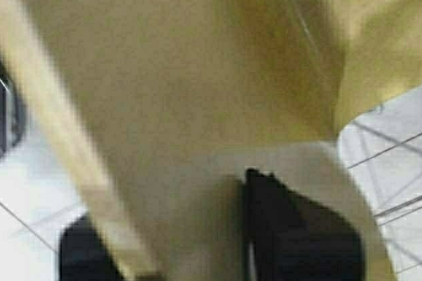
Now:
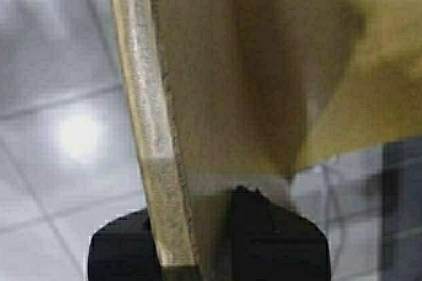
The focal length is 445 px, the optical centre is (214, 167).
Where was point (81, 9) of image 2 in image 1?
out of view
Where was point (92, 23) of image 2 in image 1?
out of view
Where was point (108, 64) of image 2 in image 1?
out of view
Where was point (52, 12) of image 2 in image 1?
out of view
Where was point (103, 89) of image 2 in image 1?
out of view
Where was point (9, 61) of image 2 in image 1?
out of view
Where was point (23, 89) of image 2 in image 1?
out of view
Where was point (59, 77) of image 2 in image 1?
out of view
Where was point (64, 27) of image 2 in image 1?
out of view
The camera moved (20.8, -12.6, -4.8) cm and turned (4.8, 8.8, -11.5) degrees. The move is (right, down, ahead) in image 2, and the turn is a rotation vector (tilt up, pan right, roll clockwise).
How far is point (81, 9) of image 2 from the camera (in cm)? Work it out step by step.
In image 1: out of view, so can't triangulate
Depth by eye: about 76.4 cm
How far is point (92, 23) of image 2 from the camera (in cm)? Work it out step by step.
In image 1: out of view, so can't triangulate
Depth by eye: about 78.0 cm
